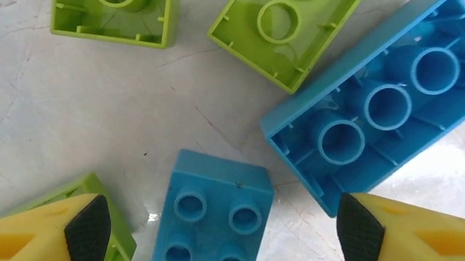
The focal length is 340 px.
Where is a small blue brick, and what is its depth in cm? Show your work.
Position in the image: (212, 229)
Edges: (161, 217), (261, 241)
Apparent size = √((261 − 161)² + (241 − 217)²) = 103 px
Physical size ≈ 3.1 cm
Distance from the camera = focal length × physical size ÷ apparent size = 340 × 3.1 ÷ 103 = 10.2 cm
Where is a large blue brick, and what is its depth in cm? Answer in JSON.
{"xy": [388, 105], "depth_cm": 9.7}
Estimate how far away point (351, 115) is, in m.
0.101
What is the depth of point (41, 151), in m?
0.118
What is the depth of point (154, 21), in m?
0.108
